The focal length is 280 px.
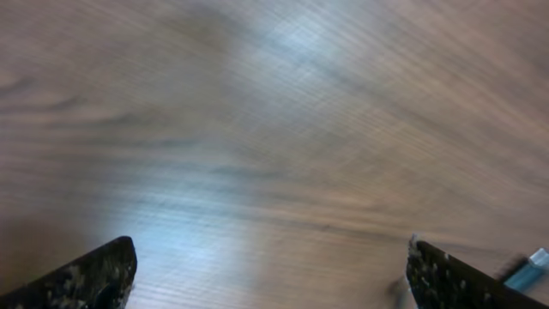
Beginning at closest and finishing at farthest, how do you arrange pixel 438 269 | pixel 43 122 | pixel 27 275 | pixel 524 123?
pixel 438 269 → pixel 43 122 → pixel 27 275 → pixel 524 123

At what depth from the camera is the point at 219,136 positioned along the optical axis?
212mm

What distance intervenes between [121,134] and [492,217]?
352 mm

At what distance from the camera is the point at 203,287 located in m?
0.252

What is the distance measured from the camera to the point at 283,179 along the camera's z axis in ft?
0.759

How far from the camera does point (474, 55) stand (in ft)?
0.738

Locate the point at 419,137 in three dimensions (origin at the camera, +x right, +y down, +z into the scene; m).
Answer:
(0.125, -0.015, 0.240)

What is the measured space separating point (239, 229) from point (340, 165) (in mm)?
102

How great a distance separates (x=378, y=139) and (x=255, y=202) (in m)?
0.116

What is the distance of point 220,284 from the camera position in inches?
9.97

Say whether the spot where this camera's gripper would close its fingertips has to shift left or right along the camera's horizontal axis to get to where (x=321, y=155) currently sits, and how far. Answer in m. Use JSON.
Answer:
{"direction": "right", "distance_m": 0.039}

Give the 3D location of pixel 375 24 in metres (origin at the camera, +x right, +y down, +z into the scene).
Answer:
(0.074, -0.097, 0.205)

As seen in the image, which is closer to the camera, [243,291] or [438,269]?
[438,269]

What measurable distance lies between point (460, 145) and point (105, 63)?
29.2 centimetres

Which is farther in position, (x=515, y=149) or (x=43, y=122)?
(x=515, y=149)

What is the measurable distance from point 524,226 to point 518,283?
0.077 metres

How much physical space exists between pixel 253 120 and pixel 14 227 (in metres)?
0.197

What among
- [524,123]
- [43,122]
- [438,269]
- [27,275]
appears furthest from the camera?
[524,123]

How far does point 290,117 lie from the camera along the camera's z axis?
21.6 centimetres

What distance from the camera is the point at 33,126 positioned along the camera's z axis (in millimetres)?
189

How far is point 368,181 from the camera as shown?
24.5 centimetres

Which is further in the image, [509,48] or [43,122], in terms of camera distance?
[509,48]

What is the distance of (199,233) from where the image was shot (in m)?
0.234

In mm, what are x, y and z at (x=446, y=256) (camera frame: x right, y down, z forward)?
(49, 29, 79)

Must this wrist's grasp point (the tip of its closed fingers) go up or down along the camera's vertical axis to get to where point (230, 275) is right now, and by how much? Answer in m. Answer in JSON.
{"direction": "down", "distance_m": 0.075}

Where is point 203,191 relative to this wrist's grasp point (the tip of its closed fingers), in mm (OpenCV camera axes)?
(-56, -4, 128)

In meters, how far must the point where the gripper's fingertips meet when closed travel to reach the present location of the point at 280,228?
0.153
